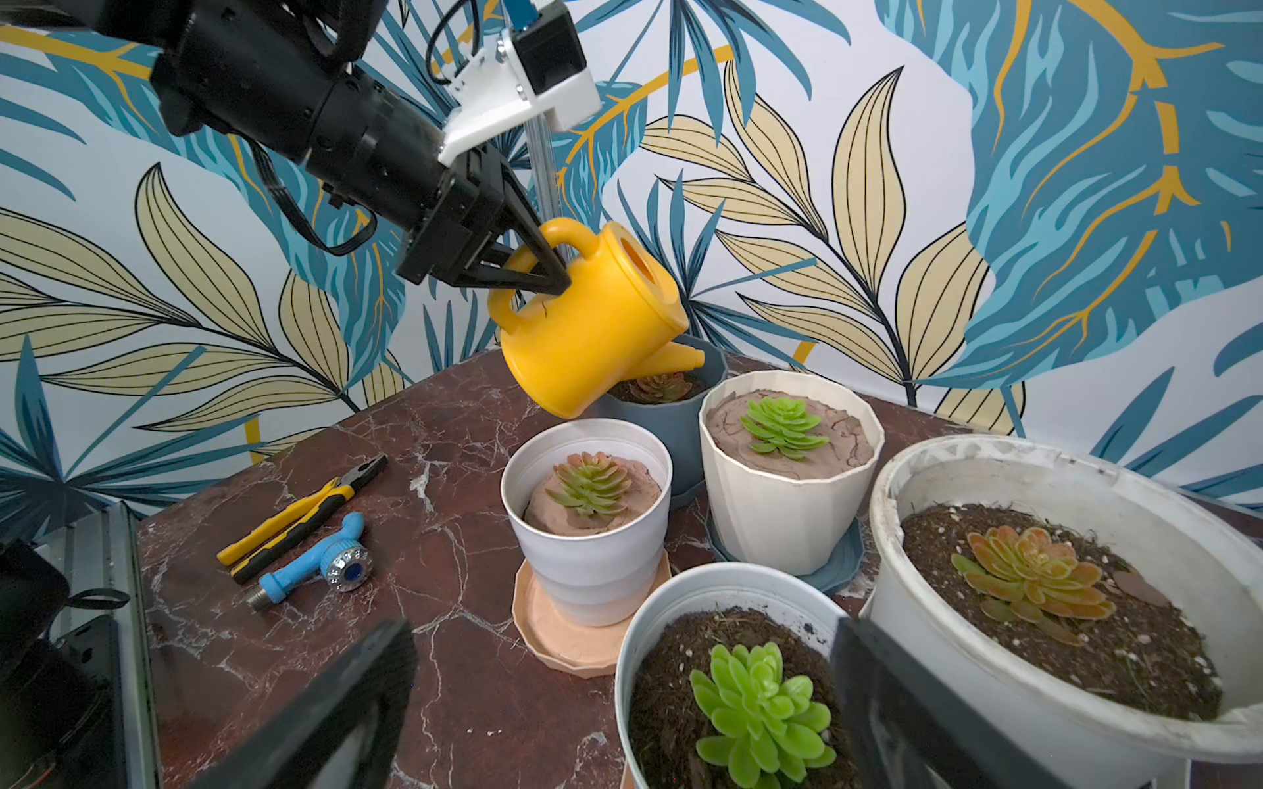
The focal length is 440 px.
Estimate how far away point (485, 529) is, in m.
0.464
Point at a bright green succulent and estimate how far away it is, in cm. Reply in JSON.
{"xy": [759, 717], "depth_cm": 19.8}
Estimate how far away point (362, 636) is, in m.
0.382
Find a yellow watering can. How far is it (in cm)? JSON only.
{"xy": [587, 321], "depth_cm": 31.2}
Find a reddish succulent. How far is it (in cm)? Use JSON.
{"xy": [660, 388], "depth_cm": 44.0}
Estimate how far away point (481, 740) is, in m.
0.309
